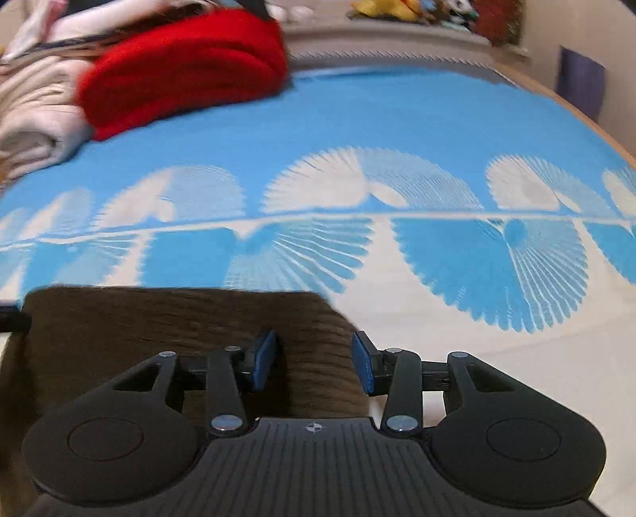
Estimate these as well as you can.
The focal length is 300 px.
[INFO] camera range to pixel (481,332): 8.4 inches
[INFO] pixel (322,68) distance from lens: 28.5 inches
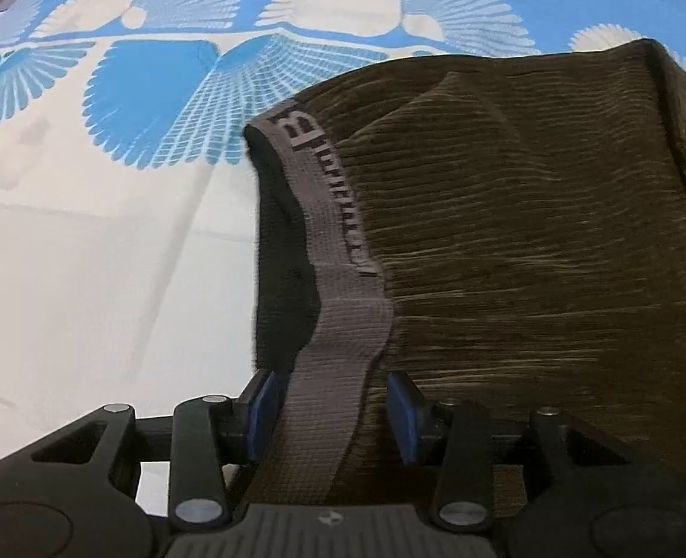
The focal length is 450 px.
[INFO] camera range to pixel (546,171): 10.6 inches
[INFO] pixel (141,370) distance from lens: 9.1 inches
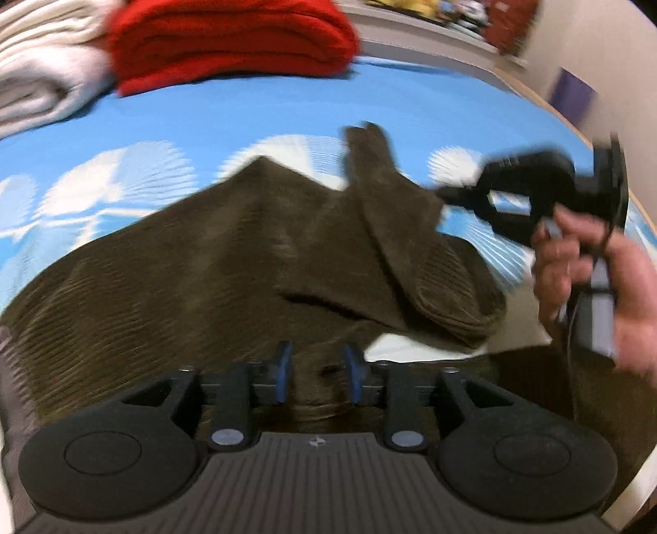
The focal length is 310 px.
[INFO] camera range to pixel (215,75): 21.4 inches
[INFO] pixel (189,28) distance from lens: 15.7 inches
